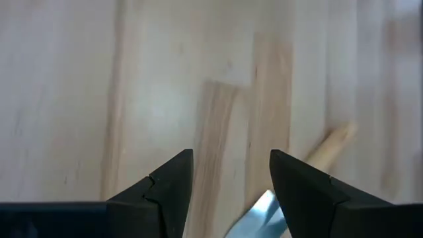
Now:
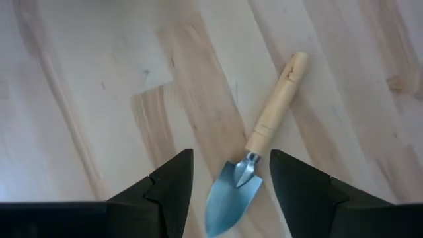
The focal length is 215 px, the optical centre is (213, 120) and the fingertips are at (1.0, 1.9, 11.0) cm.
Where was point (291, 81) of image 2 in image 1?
[342, 144]
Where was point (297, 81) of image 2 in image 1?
[345, 146]
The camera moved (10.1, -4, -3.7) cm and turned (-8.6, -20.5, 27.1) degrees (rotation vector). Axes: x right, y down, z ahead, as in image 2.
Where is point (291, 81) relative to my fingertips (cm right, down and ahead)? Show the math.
Match in image 1: (342, 144)
Lens distortion: small
With the camera's turn undone = (342, 144) rotated by (8.6, 20.5, -27.1) degrees = (470, 7)
Disparity in x = 470 - 291 = 179 px
Pixels from centre = 470 - 213 = 257 px
Depth = (focal length * move right - pixels from centre * move ahead) / disparity = (215 * 10.1 - 257 * (-3.7)) / 179 = (2171.5 - (-950.9)) / 179 = 3122.4 / 179 = 17.4 cm
Right of the camera = (x - centre x) * depth / focal length = (291 - 213) * 17.4 / 215 = 6.3 cm
Down from the camera = (y - centre y) * depth / focal length = (81 - 120) * 17.4 / 215 = -3.2 cm
From the fingertips = (right, down, depth) - fingertips = (6.3, -3.2, 17.4) - (1.0, 1.9, 11.0) = (5.3, -5.1, 6.4) cm
Is that point where the fingertips would close? no
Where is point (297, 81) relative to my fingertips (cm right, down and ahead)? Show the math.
Match in image 1: (345, 146)
Lens distortion: small
With the camera's turn undone = (345, 146) rotated by (8.6, 20.5, -27.1) degrees = (477, 7)
Disparity in x = 477 - 297 = 180 px
Pixels from centre = 477 - 213 = 264 px
Depth = (focal length * move right - pixels from centre * move ahead) / disparity = (215 * 10.1 - 264 * (-3.7)) / 180 = (2171.5 - (-976.8)) / 180 = 3148.3 / 180 = 17.5 cm
Right of the camera = (x - centre x) * depth / focal length = (297 - 213) * 17.5 / 215 = 6.8 cm
Down from the camera = (y - centre y) * depth / focal length = (81 - 120) * 17.5 / 215 = -3.2 cm
From the fingertips = (right, down, depth) - fingertips = (6.8, -3.2, 17.5) - (1.0, 1.9, 11.0) = (5.8, -5.1, 6.5) cm
Is that point where the fingertips would close? no
